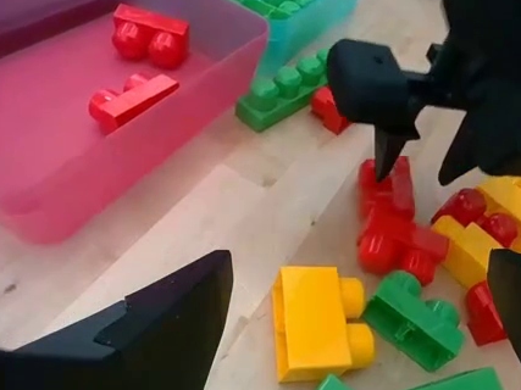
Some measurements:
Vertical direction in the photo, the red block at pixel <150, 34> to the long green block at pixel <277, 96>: down.
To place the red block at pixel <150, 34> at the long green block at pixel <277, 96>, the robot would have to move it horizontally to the right in the image.
